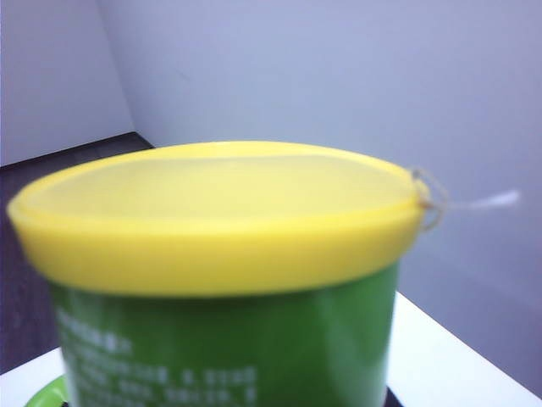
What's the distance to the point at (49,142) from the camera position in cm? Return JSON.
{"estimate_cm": 217.8}
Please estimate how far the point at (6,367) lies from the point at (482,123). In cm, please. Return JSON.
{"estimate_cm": 148.1}
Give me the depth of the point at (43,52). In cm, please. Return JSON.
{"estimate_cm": 197.7}
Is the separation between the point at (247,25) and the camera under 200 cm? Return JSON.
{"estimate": true}
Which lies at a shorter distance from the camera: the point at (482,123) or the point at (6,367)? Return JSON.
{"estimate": "point at (482,123)"}
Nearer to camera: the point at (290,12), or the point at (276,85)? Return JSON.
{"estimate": "point at (290,12)"}
